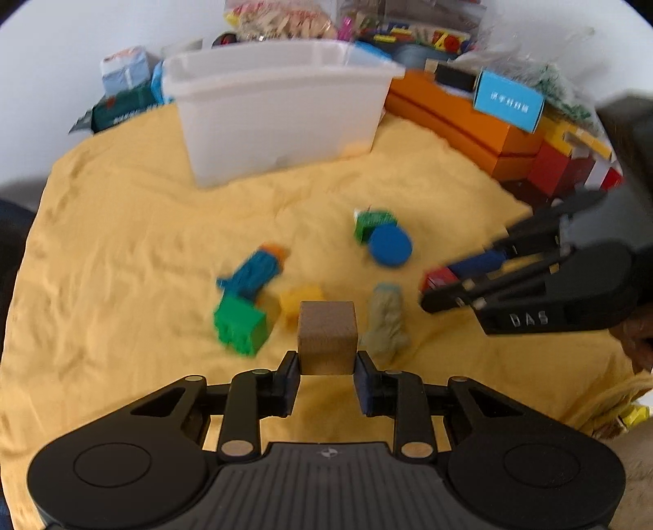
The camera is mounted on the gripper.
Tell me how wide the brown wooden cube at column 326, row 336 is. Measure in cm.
Best guess: 2.8 centimetres.
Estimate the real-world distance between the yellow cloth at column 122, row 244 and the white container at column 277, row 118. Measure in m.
I'd say 0.211 metres.
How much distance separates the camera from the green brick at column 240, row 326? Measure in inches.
Depth: 7.4 inches.
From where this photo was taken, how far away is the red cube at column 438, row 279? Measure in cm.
20.8 centimetres from the camera.
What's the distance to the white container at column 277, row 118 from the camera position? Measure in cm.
Estimated at 29.2 centimetres.
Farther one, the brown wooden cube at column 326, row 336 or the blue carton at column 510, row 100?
The blue carton lies farther out.
